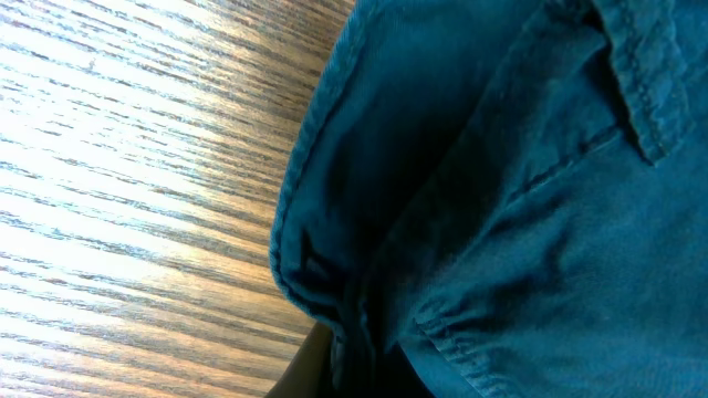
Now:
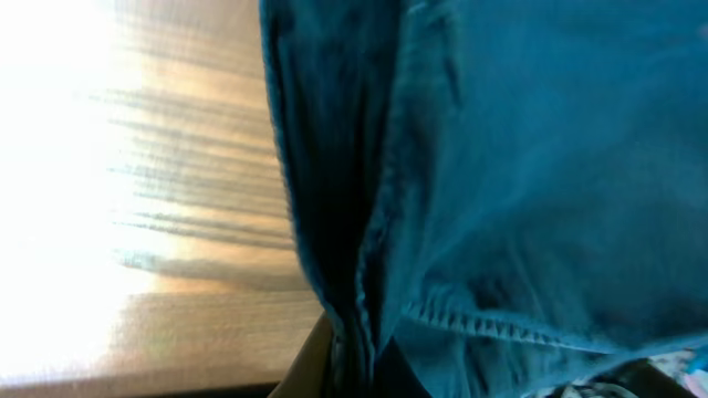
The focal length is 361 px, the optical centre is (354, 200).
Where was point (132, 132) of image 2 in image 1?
[125, 348]
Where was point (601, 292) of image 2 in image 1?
out of view
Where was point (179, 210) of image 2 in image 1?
out of view
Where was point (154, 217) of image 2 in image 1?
out of view
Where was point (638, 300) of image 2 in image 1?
out of view
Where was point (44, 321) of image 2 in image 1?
out of view
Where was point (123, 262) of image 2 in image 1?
out of view
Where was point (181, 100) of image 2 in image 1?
[235, 313]
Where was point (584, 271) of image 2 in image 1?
out of view
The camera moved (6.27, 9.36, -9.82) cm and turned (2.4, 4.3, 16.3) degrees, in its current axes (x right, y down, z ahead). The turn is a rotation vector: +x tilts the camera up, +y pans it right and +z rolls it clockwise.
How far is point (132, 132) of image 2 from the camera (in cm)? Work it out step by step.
Same point in image 1: (125, 348)
Lens distortion: small
With the camera's turn undone = (125, 348) rotated by (-2.4, -4.3, -16.3) degrees = (138, 441)
Disparity in y = 441 - 132 = 309 px
Pixels from centre = 441 - 200 = 241 px
Depth = (focal length * move down - pixels from centre * move ahead) / disparity = (361 * 9.36 - 241 * (-9.82)) / 309 = (3378.96 - (-2366.62)) / 309 = 5745.58 / 309 = 18.6 cm
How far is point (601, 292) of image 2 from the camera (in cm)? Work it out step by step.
Same point in image 1: out of view, so can't triangulate
Estimated depth ≈ 28.1 cm
